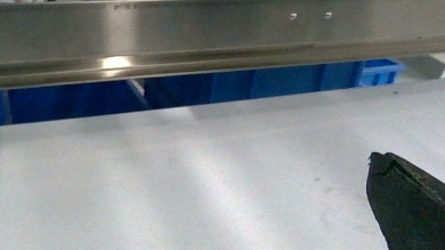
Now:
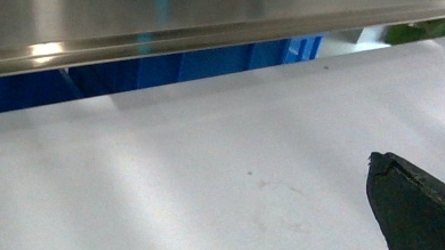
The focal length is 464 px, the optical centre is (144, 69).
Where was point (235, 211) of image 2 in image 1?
[302, 210]
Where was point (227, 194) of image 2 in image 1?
[295, 195]
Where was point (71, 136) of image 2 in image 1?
[154, 138]
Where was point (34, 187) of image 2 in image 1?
[124, 177]
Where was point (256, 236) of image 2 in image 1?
[322, 232]
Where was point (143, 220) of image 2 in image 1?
[218, 210]
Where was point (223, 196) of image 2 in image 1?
[291, 197]
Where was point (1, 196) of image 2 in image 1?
[97, 182]
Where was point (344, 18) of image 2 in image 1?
[413, 44]
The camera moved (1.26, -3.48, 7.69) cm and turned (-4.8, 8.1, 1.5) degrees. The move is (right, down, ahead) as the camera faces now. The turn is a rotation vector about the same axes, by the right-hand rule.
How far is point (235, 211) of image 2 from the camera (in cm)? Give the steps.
Same point in image 1: (302, 210)
Lens distortion: small
Corrected for the turn = (302, 210) rotated by (4.8, -8.1, -1.5) degrees = (232, 161)
Parallax in y = 161 − 211 = -50 px
Pixels from centre = 161 − 69 = 92 px
Depth = (focal length × move down − pixels from centre × move ahead) ÷ parallax = (464 × (-3.48) − 92 × 7.69) ÷ (-50) = (-1614.72 − 707.48) ÷ (-50) = -2322.2 ÷ (-50) = 46.4 cm
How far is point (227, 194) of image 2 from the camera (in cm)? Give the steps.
Same point in image 1: (295, 195)
Lens distortion: small
Corrected for the turn = (295, 195) rotated by (4.8, -8.1, -1.5) degrees = (226, 148)
Parallax in y = 148 − 194 = -46 px
Pixels from centre = 148 − 69 = 79 px
Depth = (focal length × move down − pixels from centre × move ahead) ÷ parallax = (464 × (-3.48) − 79 × 7.69) ÷ (-46) = (-1614.72 − 607.51) ÷ (-46) = -2222.23 ÷ (-46) = 48.3 cm
